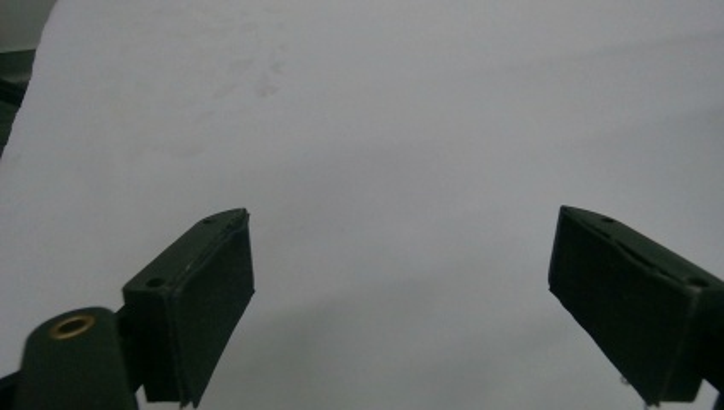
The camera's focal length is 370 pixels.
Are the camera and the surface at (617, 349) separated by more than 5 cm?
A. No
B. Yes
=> B
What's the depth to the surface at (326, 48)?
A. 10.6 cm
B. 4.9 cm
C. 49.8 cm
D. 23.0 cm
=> D
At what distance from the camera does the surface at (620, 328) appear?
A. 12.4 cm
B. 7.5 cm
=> B
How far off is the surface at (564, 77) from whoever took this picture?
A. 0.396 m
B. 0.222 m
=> B
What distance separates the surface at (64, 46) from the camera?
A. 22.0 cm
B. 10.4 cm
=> A
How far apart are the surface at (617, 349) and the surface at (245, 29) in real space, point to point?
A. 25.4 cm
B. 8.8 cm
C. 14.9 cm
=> A
